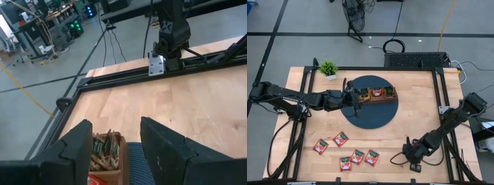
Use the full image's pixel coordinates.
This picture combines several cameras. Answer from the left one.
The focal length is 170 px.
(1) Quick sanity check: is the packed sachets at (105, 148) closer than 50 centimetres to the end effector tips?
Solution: yes
